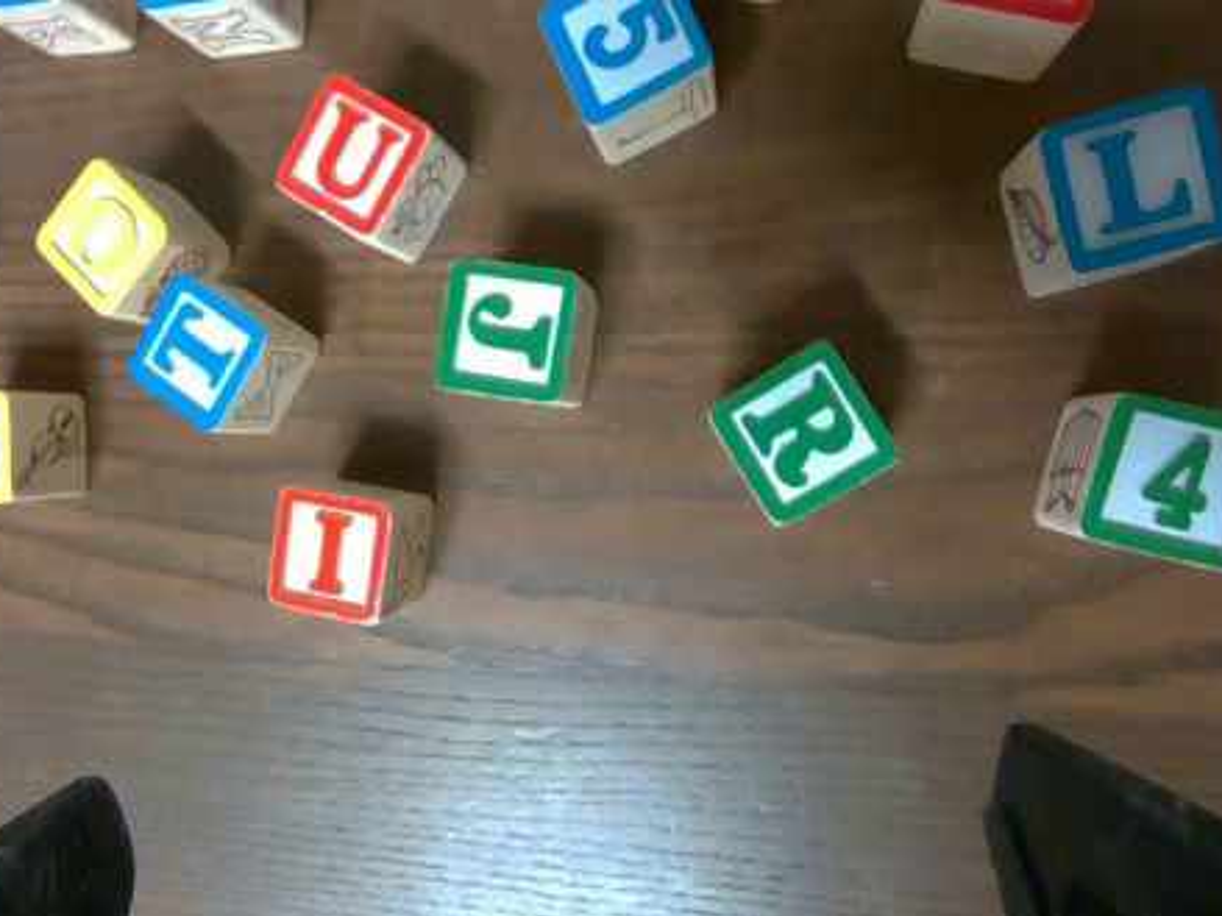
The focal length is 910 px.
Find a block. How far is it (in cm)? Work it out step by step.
Location: (374, 171)
Endpoints: (301, 129), (444, 211)
Span in pixels = sqrt((444 - 301)^2 + (211 - 129)^2) = 165 px
Real span: about 3.9 cm
Depth = focal length * real span / span in pixels = 910 * 3.9 / 165 = 21.5 cm
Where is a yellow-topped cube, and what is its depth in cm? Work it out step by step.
Location: (1, 441)
Endpoints: (1, 393), (1, 502)
Span in pixels = 502 - 393 = 109 px
Real span: about 2.9 cm
Depth = focal length * real span / span in pixels = 910 * 2.9 / 109 = 24.2 cm
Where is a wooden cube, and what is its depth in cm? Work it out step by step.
Location: (1159, 469)
Endpoints: (1140, 549), (1177, 404)
Span in pixels = sqrt((1177 - 1140)^2 + (549 - 404)^2) = 150 px
Real span: about 2.9 cm
Depth = focal length * real span / span in pixels = 910 * 2.9 / 150 = 17.6 cm
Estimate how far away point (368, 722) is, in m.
0.25
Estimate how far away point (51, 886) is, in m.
0.08
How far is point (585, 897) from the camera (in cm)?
24.1
